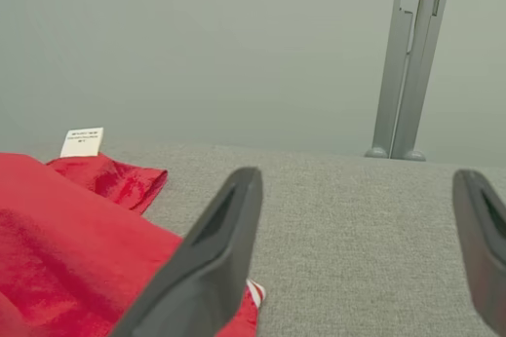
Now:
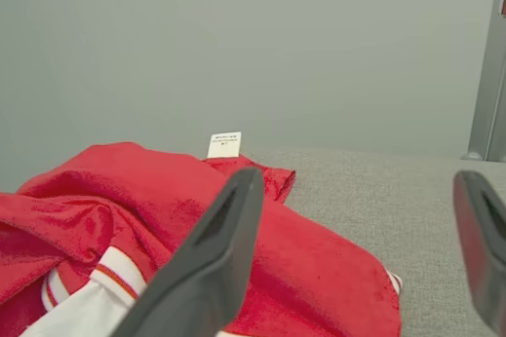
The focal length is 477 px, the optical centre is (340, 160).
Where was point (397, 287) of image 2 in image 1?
[258, 299]
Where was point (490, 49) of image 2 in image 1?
[391, 45]
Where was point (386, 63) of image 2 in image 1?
[287, 56]
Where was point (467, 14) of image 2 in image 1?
[368, 8]
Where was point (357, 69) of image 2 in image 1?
[257, 61]
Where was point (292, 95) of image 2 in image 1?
[189, 87]
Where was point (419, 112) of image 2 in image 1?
[322, 107]
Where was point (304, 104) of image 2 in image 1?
[201, 97]
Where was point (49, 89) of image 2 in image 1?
out of view
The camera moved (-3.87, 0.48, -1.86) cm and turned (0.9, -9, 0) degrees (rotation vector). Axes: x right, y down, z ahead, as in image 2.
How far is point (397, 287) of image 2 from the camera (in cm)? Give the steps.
Same point in image 1: (258, 299)
Lens distortion: small
Without the rotation = (258, 299) rotated by (-0.9, 9, 0) degrees = (334, 305)
Parallax in x = 334 - 397 = -63 px
Pixels from centre = 334 - 340 = -6 px
Depth = (focal length * move right - pixels from centre * move ahead) / parallax = (477 * (-3.87) - (-6) * (-1.86)) / (-63) = (-1845.99 - 11.16) / (-63) = -1857.15 / (-63) = 29.5 cm
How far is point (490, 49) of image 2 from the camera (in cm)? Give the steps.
Same point in image 1: (391, 45)
Lens distortion: small
Without the rotation = (391, 45) rotated by (-0.9, 9, 0) degrees = (468, 50)
Parallax in x = 468 - 490 = -22 px
Pixels from centre = 468 - 340 = 128 px
Depth = (focal length * move right - pixels from centre * move ahead) / parallax = (477 * (-3.87) - 128 * (-1.86)) / (-22) = (-1845.99 - (-238.08)) / (-22) = -1607.91 / (-22) = 73.1 cm
